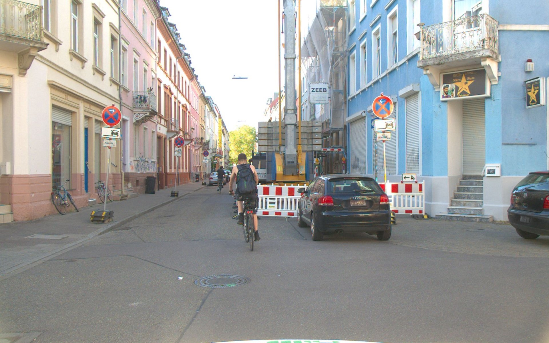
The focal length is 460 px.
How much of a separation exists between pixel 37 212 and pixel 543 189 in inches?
515

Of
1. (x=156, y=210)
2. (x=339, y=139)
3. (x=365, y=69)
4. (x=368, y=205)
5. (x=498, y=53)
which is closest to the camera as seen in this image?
(x=368, y=205)

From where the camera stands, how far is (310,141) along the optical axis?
2333 centimetres

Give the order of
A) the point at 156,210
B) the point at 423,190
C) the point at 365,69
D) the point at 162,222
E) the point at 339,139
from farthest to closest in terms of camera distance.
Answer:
the point at 339,139 > the point at 365,69 > the point at 156,210 > the point at 162,222 > the point at 423,190

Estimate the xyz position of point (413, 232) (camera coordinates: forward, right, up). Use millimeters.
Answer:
(11409, 3326, -1495)

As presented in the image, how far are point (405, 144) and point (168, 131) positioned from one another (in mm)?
24634

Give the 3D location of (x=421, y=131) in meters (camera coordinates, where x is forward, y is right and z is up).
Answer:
(15.04, 4.62, 1.15)

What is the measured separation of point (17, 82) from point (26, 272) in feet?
24.5

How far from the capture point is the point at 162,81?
35259 mm

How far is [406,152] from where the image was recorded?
1646cm

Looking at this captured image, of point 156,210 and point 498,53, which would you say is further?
point 156,210

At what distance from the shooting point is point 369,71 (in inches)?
843

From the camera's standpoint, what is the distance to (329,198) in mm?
9853

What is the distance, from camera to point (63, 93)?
1558 centimetres

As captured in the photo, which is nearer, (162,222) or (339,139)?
(162,222)

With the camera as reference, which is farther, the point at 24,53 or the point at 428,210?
the point at 428,210

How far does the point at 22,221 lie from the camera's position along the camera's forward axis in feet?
42.5

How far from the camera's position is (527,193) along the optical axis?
30.4 feet

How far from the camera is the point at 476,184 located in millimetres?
14054

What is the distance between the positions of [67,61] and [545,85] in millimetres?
15280

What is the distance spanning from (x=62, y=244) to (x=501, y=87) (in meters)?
11.9

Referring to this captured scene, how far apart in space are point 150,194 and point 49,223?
1499 cm

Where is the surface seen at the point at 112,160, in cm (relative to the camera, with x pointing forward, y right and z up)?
(2275, -819, 40)
